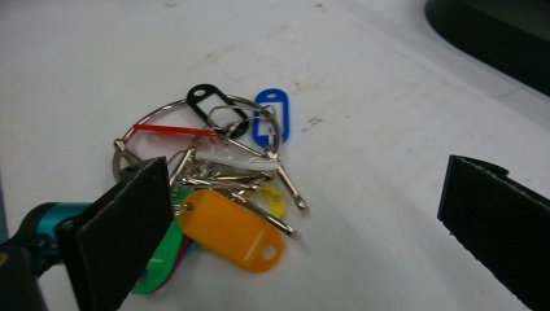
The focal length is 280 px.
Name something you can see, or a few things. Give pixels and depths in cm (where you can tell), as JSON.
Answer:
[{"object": "keys", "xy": [222, 188]}, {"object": "orange tag", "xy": [230, 230], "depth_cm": 11.8}]

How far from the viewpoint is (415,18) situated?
24.7 cm

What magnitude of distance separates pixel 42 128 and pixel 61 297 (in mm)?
106

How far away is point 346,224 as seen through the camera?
0.134 meters

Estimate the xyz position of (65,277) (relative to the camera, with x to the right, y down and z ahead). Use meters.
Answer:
(-0.089, 0.052, 0.119)

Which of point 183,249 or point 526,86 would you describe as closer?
point 183,249

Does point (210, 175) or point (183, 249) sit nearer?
point (183, 249)

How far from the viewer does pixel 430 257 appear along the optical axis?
0.411 ft

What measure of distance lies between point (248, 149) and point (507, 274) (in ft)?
0.385

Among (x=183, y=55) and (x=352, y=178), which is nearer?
(x=352, y=178)

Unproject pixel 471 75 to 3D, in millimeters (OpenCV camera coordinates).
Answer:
(141, -57, 201)

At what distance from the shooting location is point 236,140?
0.530ft

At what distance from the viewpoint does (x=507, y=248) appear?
7.0cm

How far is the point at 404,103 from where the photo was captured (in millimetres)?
184

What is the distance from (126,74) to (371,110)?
17.1 centimetres

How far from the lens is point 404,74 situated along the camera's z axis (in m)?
0.201

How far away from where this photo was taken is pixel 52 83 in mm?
194

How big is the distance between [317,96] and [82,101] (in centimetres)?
15.4
